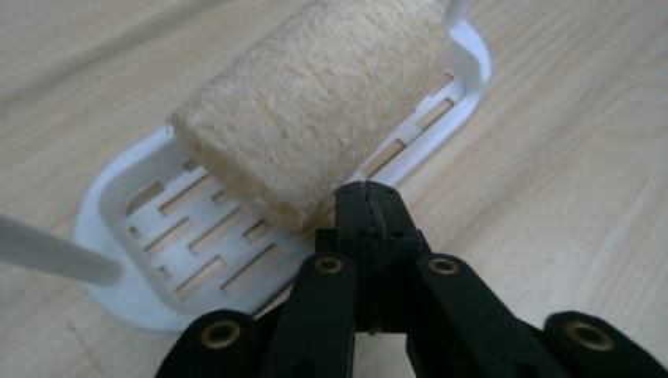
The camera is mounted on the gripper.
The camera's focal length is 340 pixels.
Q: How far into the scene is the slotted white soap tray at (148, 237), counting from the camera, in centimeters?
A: 11.5 centimeters
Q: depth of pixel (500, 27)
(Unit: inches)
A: 6.7 inches
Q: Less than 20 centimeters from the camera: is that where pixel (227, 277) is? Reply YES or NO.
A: YES
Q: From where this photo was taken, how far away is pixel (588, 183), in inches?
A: 5.4 inches
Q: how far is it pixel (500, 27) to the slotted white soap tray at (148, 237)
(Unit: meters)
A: 0.184 meters
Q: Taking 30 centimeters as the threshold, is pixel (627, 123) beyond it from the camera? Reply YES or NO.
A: NO
